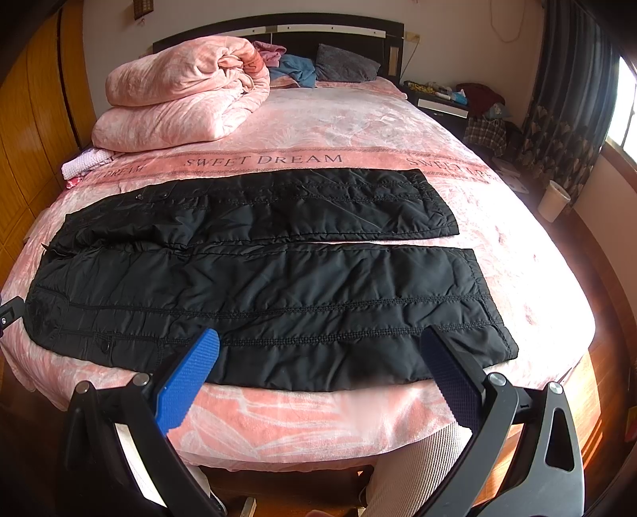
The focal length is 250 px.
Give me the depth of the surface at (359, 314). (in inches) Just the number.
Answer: 10.7
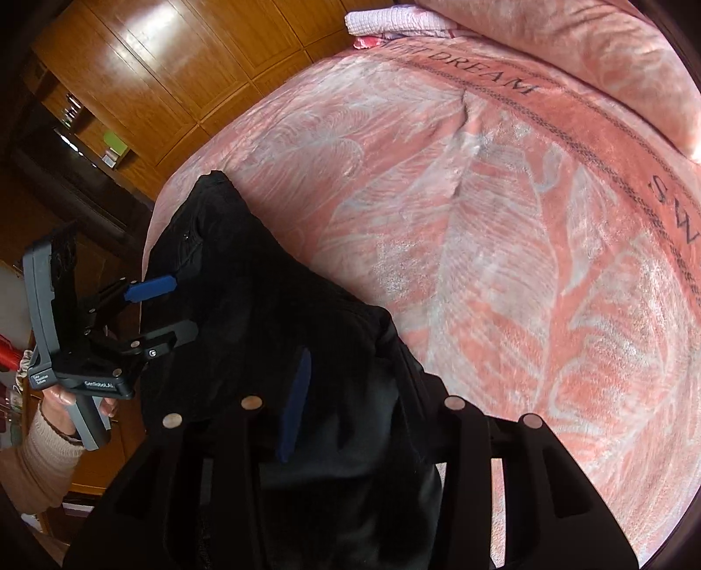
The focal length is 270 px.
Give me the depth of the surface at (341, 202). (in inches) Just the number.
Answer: 9.0
